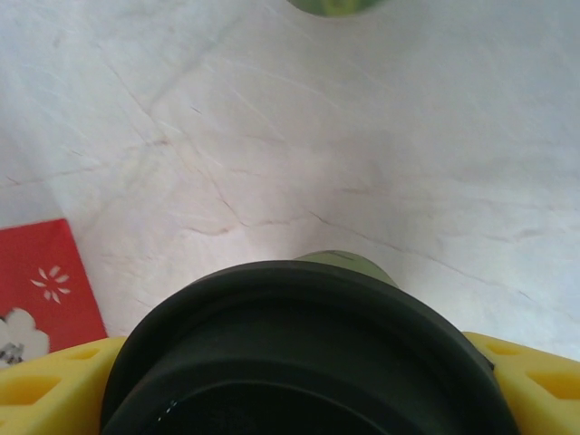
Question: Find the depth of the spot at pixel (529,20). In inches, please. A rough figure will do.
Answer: 6 in

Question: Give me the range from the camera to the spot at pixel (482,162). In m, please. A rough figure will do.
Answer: 0.15 m

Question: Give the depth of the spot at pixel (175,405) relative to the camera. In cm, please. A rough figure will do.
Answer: 6 cm

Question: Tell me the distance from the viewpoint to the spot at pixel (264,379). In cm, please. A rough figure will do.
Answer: 6 cm

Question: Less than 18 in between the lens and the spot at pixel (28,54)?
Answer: yes

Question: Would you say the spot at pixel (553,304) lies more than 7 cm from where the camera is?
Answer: yes

